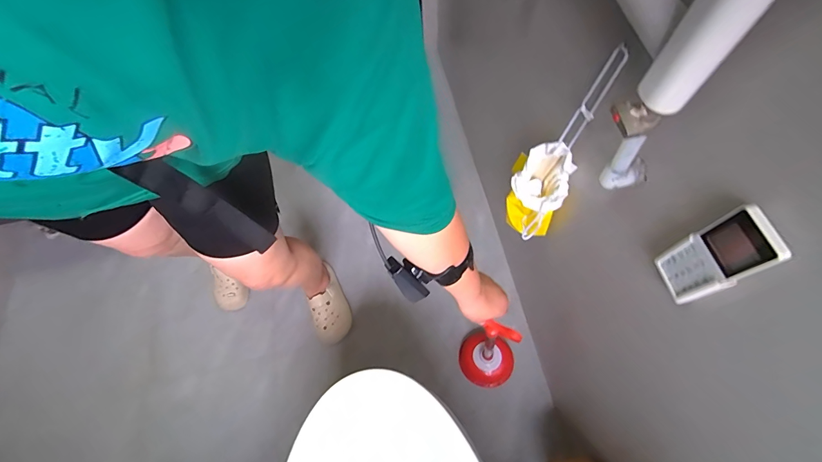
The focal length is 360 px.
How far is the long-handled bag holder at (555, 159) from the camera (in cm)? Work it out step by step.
Edges: (620, 43), (534, 236)
Real size ≈ 37.5 cm
Size in pixels = sqrt((620 - 534)^2 + (236 - 43)^2) = 211 px
Distance from the camera = focal length * real size / size in pixels = 360 * 37.5 / 211 = 64.0 cm
